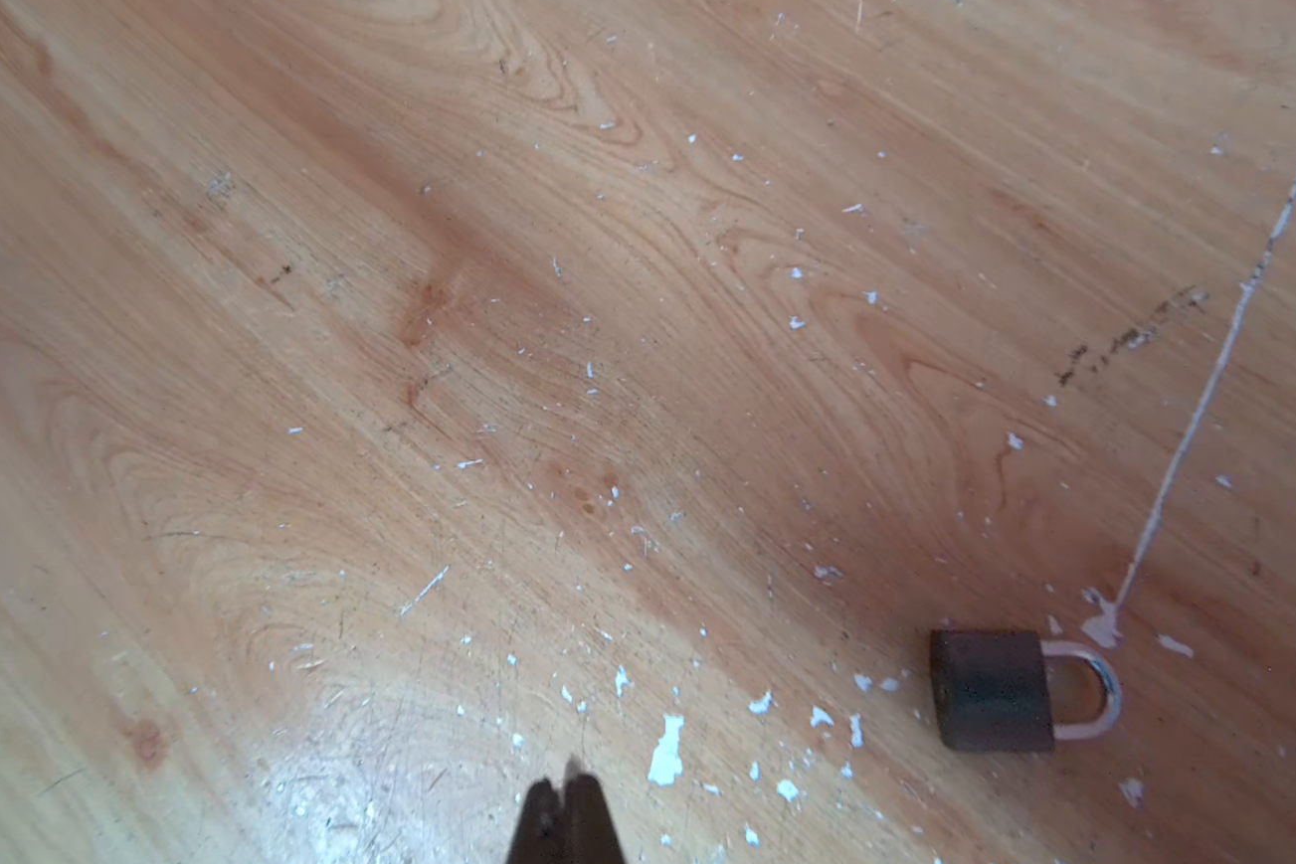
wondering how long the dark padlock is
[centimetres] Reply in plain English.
I make the dark padlock about 5.4 cm.
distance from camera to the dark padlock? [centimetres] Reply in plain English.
Depth: 19.8 cm.
